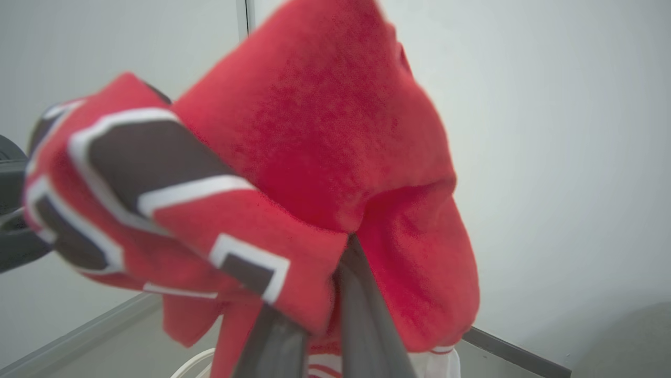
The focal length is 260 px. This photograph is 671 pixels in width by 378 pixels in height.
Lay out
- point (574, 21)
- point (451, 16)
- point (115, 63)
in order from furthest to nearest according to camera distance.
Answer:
point (115, 63)
point (451, 16)
point (574, 21)

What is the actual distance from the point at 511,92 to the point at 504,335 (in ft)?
1.63

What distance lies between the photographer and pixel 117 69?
20.17 inches

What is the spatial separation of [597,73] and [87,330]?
107.7 cm

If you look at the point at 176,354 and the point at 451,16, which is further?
the point at 176,354

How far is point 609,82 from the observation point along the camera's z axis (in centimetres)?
32.4

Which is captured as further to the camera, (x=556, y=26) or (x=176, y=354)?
(x=176, y=354)

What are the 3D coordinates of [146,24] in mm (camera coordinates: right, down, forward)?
(-401, -392, 509)

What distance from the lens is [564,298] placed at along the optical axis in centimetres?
45.0

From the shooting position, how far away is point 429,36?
0.44 metres

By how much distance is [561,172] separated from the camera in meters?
0.39

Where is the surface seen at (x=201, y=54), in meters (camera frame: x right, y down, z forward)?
(-0.324, -0.374, 0.597)

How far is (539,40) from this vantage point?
35.3 cm

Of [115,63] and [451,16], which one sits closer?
[451,16]

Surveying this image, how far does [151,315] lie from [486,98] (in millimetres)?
904

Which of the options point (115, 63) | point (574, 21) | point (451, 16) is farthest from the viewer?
point (115, 63)

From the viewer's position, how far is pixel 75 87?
457 mm

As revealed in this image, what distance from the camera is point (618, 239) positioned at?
1.230 ft

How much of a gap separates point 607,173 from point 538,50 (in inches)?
8.31

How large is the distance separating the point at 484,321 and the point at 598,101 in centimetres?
46.4

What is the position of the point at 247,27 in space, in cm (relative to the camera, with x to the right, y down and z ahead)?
(-22.9, -47.2, 64.3)

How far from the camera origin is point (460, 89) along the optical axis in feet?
1.44

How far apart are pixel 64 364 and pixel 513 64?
1.06m
